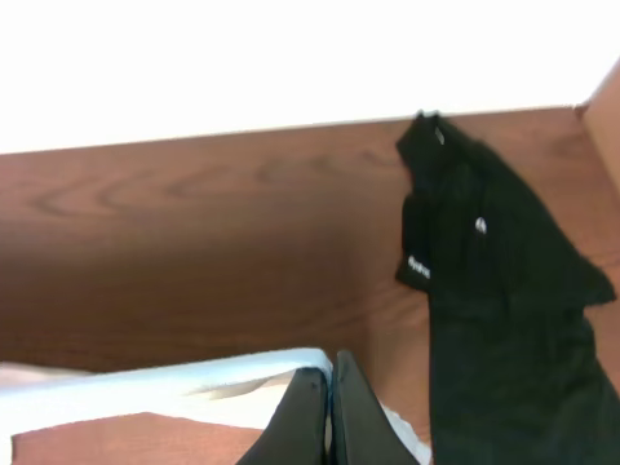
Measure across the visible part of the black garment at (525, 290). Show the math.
Actual size: about 25.2 cm
Edges: (430, 310), (605, 275)
Size in pixels = sqrt((605 - 430)^2 + (310 - 275)^2) = 178 px
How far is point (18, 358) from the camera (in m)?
0.517
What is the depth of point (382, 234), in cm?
60.8
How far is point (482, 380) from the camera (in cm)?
50.6
